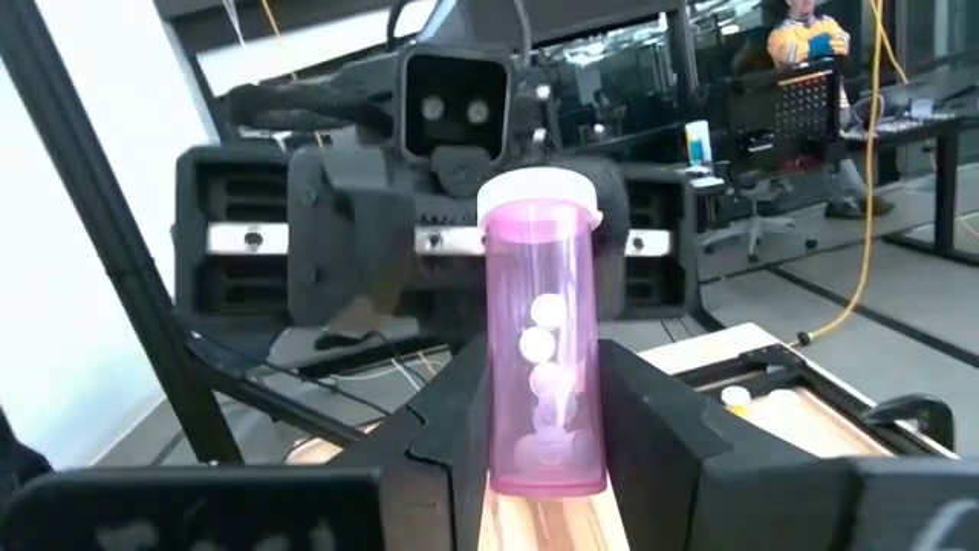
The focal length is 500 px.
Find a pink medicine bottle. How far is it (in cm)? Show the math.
Pixel: (539, 215)
Endpoints: (538, 167), (545, 496)
Size in the image = √((545 − 538)² + (496 − 167)²) = 329 px
Physical size ≈ 6.4 cm
Depth = focal length × physical size ÷ size in the image = 500 × 6.4 ÷ 329 = 9.7 cm
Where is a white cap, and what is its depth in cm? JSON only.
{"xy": [539, 182], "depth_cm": 10.2}
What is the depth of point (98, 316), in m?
2.553
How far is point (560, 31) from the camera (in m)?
3.305
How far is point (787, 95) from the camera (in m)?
2.066
